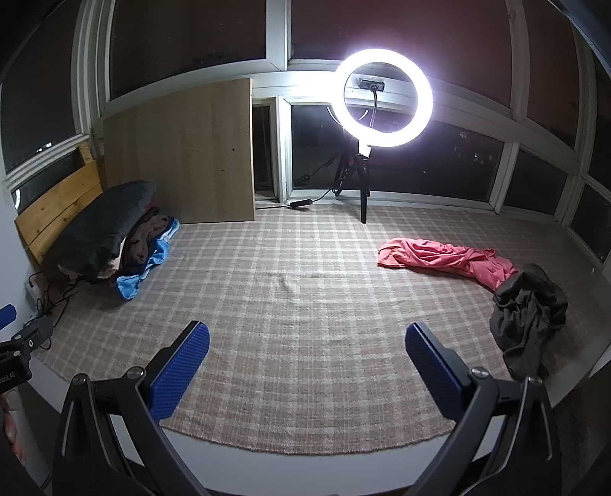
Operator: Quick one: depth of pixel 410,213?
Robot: about 687 mm
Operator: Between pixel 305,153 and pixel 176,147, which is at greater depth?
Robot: pixel 305,153
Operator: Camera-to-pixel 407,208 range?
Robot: about 712 mm
